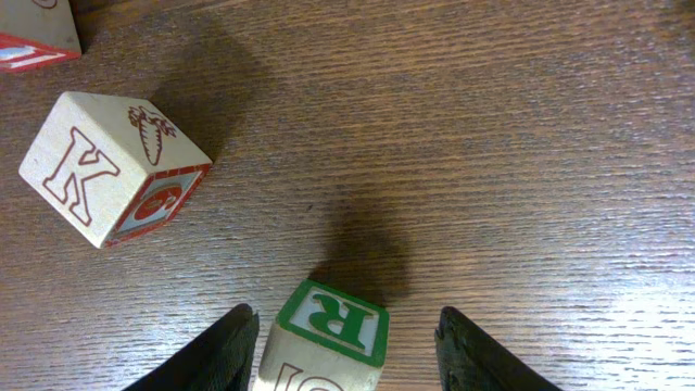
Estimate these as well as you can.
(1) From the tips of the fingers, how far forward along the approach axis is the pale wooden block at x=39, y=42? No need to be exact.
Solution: It's 0.04 metres.
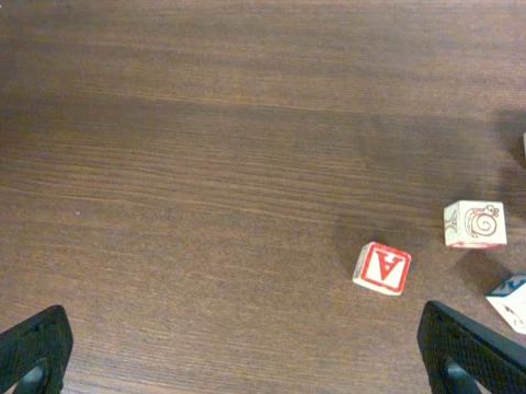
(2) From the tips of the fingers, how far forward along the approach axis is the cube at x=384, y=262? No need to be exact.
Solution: It's 0.14 metres.
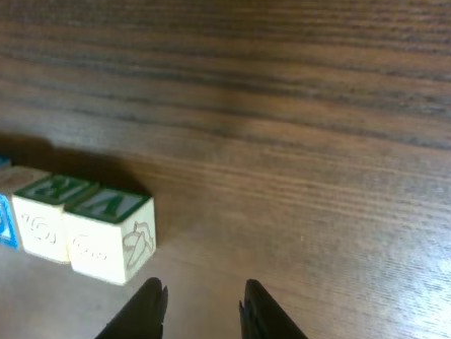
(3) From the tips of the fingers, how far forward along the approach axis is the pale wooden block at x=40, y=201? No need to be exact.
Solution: It's 0.06 metres.
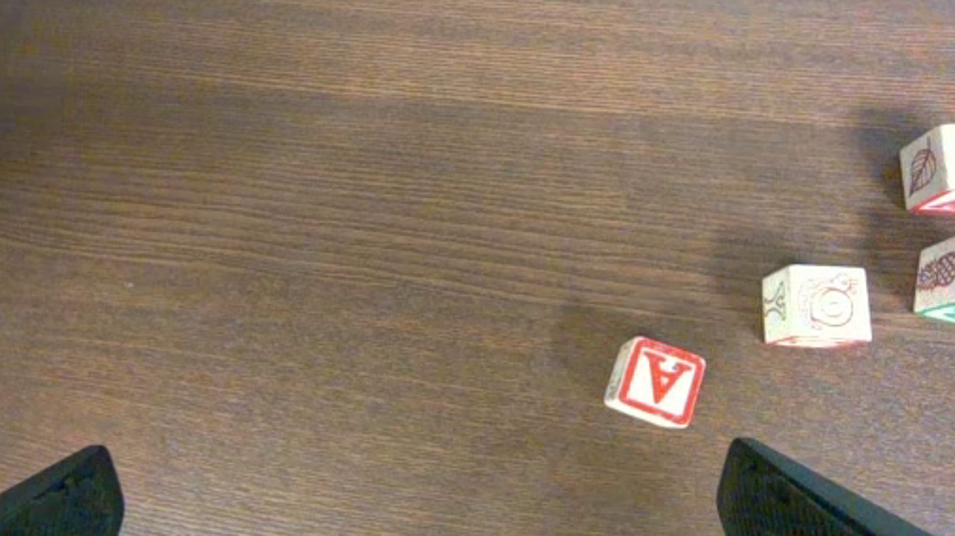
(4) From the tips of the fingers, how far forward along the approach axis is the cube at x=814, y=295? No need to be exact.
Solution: It's 0.15 metres.
